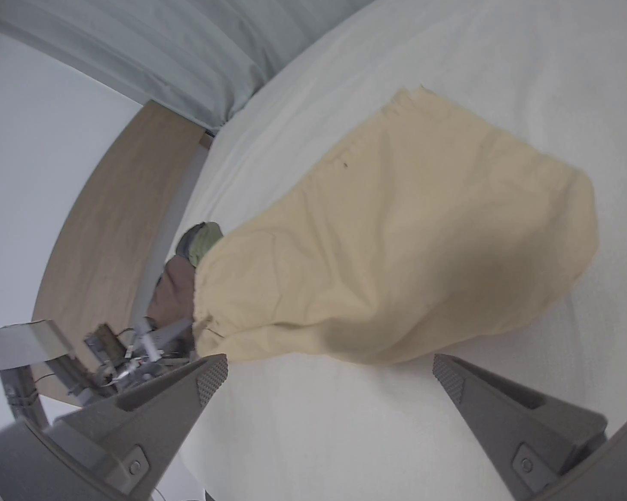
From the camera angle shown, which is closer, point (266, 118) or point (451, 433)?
point (451, 433)

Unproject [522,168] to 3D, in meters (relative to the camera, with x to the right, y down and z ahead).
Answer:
(0.161, -0.063, 0.123)

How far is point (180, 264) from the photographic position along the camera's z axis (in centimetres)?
52.0

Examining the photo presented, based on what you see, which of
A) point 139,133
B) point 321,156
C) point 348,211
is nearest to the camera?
point 348,211

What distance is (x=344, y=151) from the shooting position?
280mm

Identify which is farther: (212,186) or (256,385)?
(212,186)

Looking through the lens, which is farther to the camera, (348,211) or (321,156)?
(321,156)

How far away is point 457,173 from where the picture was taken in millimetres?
163

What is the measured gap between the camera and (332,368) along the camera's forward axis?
0.641ft

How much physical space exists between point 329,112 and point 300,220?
230 millimetres

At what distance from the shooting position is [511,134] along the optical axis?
0.133 metres

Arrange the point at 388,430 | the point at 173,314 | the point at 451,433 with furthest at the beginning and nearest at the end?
the point at 173,314, the point at 388,430, the point at 451,433

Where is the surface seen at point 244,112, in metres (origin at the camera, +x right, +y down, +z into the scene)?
(-0.335, -0.650, 0.936)

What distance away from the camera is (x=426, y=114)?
8.18 inches

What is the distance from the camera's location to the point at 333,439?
164mm

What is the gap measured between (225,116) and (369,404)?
1.436 m

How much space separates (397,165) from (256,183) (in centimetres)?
32.7

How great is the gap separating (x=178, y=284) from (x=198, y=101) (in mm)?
1112

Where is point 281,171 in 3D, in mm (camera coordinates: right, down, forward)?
(-59, -145, 397)

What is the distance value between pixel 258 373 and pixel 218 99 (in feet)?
4.387

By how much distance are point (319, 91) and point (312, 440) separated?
604 millimetres

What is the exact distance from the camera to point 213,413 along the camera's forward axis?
1.008 feet

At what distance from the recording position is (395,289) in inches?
6.47
